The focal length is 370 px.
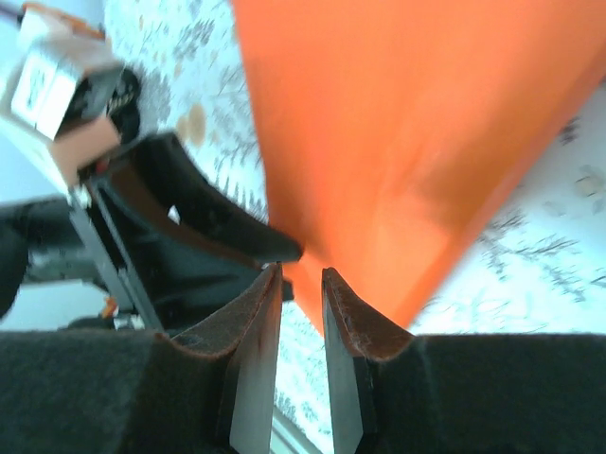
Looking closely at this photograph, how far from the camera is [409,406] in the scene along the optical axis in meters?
0.044

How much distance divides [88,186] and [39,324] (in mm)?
724

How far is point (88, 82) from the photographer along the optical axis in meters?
0.177

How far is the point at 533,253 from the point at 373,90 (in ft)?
0.374

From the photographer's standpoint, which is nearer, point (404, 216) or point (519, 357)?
point (519, 357)

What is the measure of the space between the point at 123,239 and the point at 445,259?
0.538ft

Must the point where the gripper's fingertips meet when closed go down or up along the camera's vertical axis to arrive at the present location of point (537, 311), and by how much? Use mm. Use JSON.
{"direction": "down", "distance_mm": 19}

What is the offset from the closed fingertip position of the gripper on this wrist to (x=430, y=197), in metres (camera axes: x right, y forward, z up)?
(0.064, 0.036, 0.033)

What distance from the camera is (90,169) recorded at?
0.645ft

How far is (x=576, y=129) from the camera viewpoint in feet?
0.477

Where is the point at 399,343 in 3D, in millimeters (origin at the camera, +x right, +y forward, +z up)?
(19, 73, -23)

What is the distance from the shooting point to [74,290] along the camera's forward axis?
0.767 m

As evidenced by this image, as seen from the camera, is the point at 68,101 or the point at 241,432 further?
the point at 68,101

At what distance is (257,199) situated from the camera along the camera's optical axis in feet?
1.086

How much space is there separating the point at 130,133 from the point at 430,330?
0.523m

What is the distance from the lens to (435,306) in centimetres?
20.5

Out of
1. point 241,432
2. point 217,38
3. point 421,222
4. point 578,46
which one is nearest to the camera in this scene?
point 241,432

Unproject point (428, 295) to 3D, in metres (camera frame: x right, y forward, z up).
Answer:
(0.067, 0.203, -0.038)

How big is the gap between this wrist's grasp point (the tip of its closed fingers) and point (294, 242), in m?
0.107

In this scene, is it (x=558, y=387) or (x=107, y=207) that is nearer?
(x=558, y=387)

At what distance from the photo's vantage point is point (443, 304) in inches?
7.90

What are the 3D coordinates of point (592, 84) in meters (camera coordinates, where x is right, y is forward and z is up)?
(0.108, 0.139, 0.053)

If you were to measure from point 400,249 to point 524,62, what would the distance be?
10.1 cm

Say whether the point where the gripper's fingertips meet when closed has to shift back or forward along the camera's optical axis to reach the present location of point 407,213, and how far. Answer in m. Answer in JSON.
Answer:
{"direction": "forward", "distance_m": 0.045}

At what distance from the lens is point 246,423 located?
0.251ft

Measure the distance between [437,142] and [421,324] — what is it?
103mm

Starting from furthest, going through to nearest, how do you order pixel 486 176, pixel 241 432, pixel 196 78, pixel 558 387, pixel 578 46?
pixel 196 78
pixel 486 176
pixel 578 46
pixel 241 432
pixel 558 387
